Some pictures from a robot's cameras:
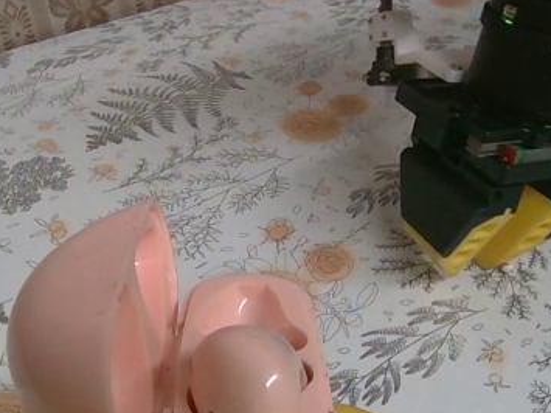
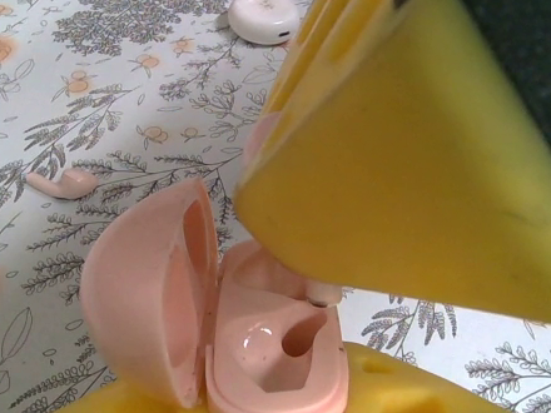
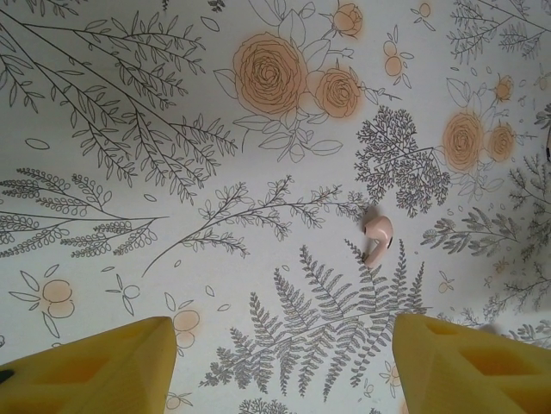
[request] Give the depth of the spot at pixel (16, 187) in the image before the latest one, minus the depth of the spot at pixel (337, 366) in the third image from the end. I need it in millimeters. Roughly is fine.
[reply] -63 millimetres.
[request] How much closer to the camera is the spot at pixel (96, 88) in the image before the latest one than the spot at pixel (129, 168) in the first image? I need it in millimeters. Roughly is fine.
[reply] 131 millimetres.
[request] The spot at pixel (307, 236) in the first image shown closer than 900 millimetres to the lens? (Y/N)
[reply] Y.
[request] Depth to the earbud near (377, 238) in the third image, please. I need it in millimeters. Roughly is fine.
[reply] 200 millimetres.
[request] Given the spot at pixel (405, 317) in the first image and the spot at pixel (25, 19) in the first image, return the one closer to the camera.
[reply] The spot at pixel (405, 317) in the first image.
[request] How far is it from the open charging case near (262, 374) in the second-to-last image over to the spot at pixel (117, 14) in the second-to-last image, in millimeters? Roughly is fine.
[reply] 330 millimetres.
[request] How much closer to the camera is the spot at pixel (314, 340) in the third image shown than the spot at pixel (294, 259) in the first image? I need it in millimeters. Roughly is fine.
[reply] 147 millimetres.
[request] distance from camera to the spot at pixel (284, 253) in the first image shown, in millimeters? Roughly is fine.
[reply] 351 millimetres.
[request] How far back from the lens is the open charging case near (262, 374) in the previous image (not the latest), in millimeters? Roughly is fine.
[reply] 71 millimetres.
